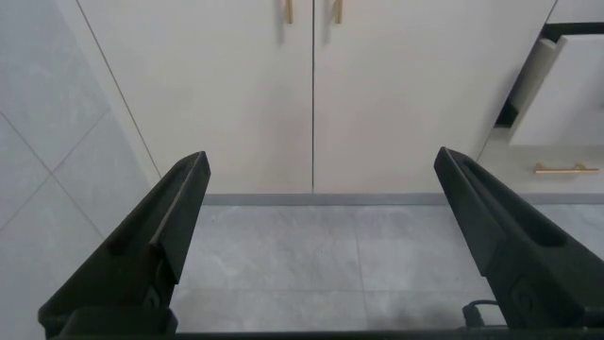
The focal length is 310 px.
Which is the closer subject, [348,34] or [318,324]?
[348,34]

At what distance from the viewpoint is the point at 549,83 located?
542mm

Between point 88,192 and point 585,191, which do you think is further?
point 585,191

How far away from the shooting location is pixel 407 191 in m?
0.836

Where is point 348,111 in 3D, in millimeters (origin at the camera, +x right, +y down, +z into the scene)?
(106, -130, 656)

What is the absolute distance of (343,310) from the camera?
2.389 ft

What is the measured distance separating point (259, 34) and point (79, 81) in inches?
13.30

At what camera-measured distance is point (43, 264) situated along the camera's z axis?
0.476 metres

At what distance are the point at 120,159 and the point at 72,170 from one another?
0.145 metres

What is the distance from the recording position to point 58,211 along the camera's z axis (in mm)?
506

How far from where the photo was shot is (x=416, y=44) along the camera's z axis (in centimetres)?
54.9

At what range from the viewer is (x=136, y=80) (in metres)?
0.606

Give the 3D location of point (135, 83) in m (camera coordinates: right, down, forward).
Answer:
(-0.324, -0.177, 0.609)

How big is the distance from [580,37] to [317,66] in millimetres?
440

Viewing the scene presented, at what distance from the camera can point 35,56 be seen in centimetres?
47.0

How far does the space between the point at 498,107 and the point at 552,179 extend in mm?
349

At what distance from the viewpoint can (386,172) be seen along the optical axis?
78.6cm

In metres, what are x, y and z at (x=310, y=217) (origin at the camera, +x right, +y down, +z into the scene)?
(0.034, 0.135, 0.932)

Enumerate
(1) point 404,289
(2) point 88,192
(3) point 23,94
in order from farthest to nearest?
1. (1) point 404,289
2. (2) point 88,192
3. (3) point 23,94

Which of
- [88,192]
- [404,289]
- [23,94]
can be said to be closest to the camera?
[23,94]

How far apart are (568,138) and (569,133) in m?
0.014

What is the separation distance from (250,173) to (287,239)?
22.5 cm

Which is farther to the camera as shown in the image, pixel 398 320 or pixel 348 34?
pixel 398 320
